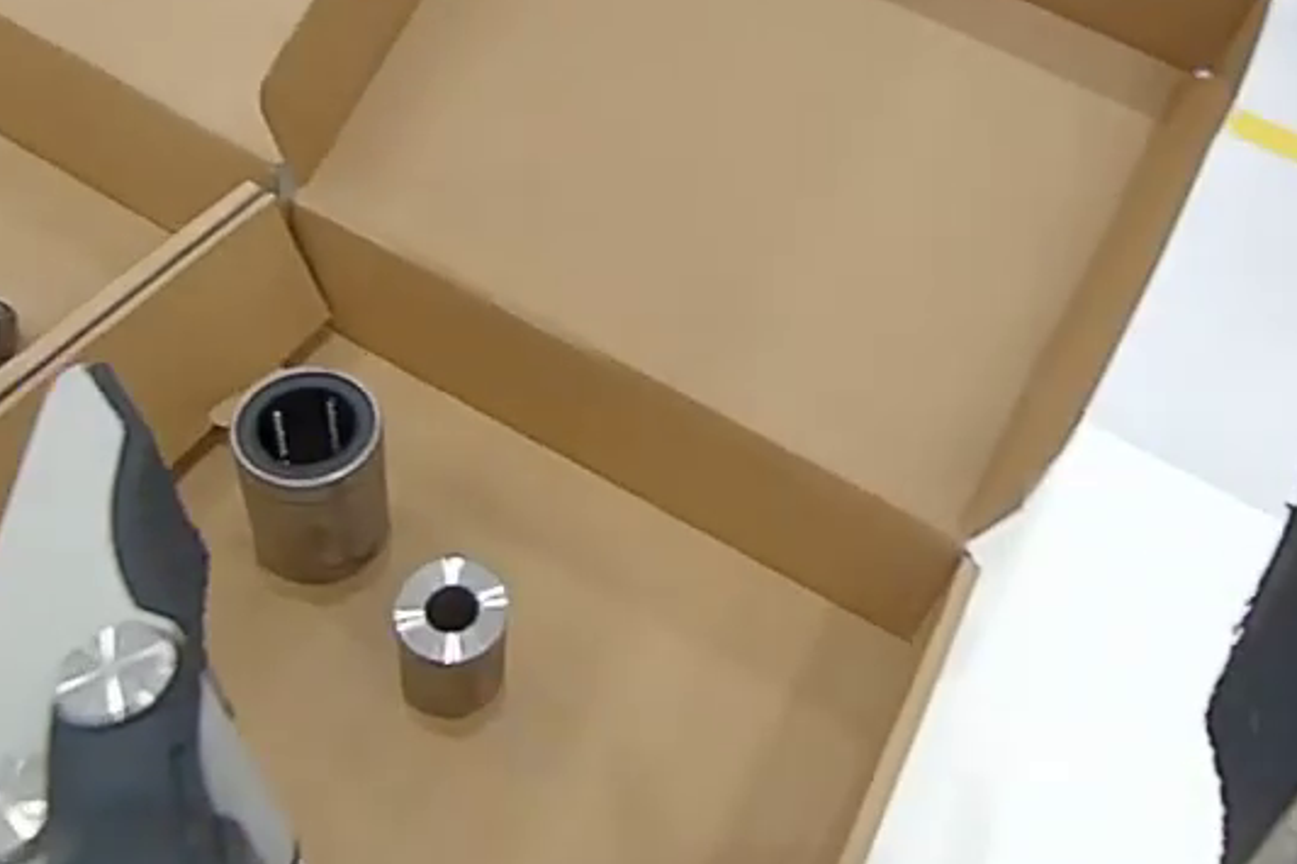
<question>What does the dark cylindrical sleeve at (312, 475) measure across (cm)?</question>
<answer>5 cm</answer>
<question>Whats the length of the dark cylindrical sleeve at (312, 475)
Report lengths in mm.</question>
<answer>81 mm</answer>
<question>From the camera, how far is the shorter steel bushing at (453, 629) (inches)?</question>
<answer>16 in</answer>
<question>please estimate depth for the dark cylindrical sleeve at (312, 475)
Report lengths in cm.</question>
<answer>39 cm</answer>
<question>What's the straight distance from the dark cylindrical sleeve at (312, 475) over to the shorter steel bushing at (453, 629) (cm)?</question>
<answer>7 cm</answer>
